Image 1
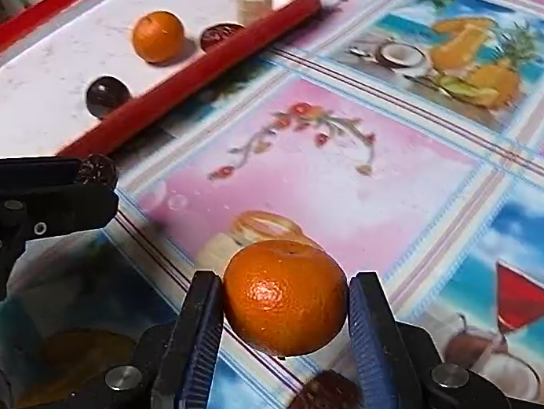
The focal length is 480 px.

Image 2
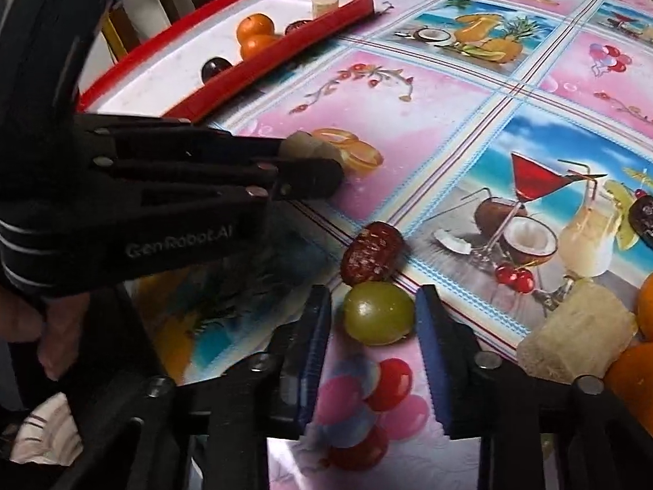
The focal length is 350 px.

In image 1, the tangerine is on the left.
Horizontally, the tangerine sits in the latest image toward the right.
